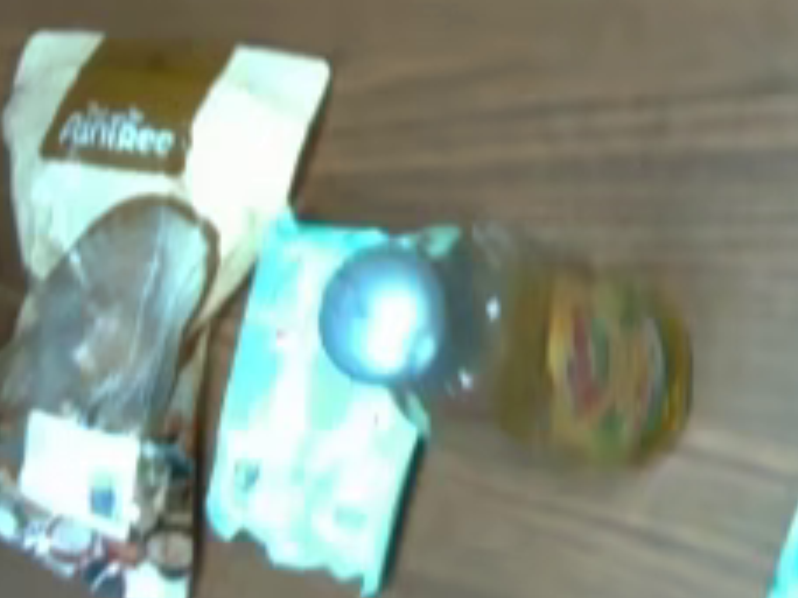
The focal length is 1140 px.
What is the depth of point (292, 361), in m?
0.414
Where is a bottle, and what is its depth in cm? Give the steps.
Location: (516, 340)
Edge pixels: (486, 419), (537, 248)
Size in the image = √((537 - 486)² + (419 - 248)²) = 178 px
True size ≈ 4.4 cm
Distance from the camera = focal length × true size / size in the image = 1140 × 4.4 / 178 = 28.2 cm
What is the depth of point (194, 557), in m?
0.448
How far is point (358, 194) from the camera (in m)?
0.448
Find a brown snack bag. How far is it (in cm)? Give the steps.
Location: (159, 131)
Edge pixels: (28, 552), (165, 46)
Size in the image = √((165 - 28)² + (552 - 46)²) = 524 px
True size ≈ 21.3 cm
Distance from the camera = focal length × true size / size in the image = 1140 × 21.3 / 524 = 46.3 cm
